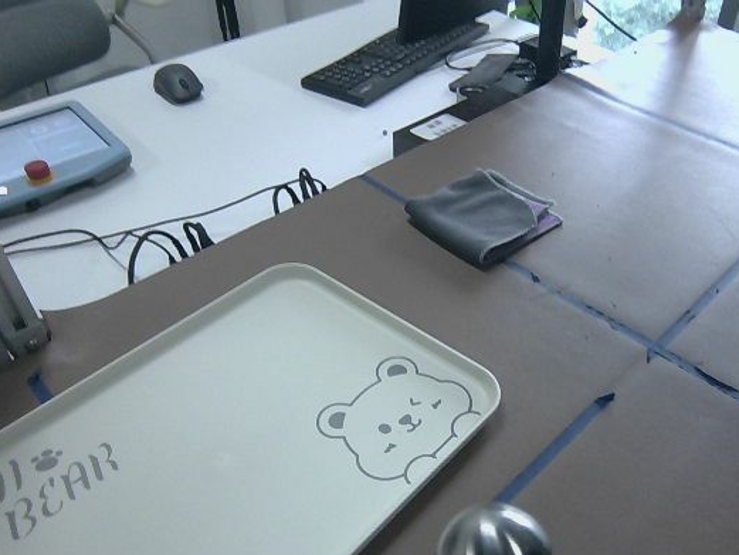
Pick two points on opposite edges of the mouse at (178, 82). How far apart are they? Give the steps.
Actual size ~ 6.4 cm
Opposite edges: (164, 97), (190, 71)
Size in pixels = sqrt((190 - 164)**2 + (97 - 71)**2) = 37 px
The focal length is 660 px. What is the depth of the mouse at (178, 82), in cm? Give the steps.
Depth = focal length * actual size / size in pixels = 660 * 6.4 / 37 = 114.2 cm
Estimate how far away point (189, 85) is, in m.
1.12
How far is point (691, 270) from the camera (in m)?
0.67
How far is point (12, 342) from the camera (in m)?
0.54
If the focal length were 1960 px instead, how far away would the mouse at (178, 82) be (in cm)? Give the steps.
Depth = focal length * actual size / size in pixels = 1960 * 6.4 / 37 = 339.0 cm
